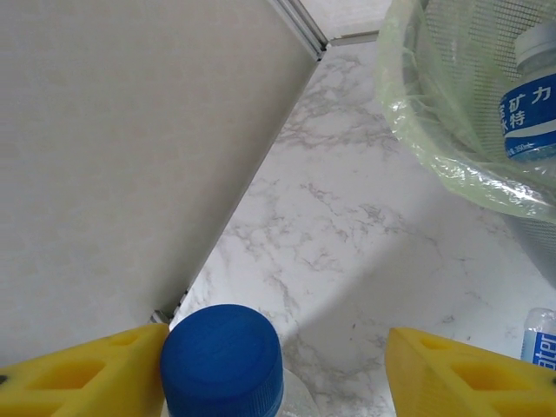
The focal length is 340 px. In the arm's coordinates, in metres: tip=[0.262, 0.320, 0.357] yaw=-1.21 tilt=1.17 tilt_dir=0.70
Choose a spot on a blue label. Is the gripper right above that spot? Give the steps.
Blue label: at (527, 108)
Going straight down, the gripper lands at: (280, 343)
Gap right in the image ≈ 0.101 m
Gap up in the image ≈ 0.167 m
Image right, in the arm's axes = (cos(yaw), sin(yaw)) = (cos(-1.21), sin(-1.21)) = (0.353, -0.936)
Image up, in the arm's axes = (-sin(yaw), cos(yaw)) = (0.936, 0.353)
Move = gap right × image right + gap up × image up = 0.101 × (0.353, -0.936) + 0.167 × (0.936, 0.353) = (0.192, -0.036) m
New position = tip + move = (0.262, 0.320) + (0.192, -0.036) = (0.454, 0.284) m
Distance to move = √(0.192² + (-0.036)²) = 0.195 m
Lined up (within 0.02 m)? 0.195 ≥ 0.02, so no
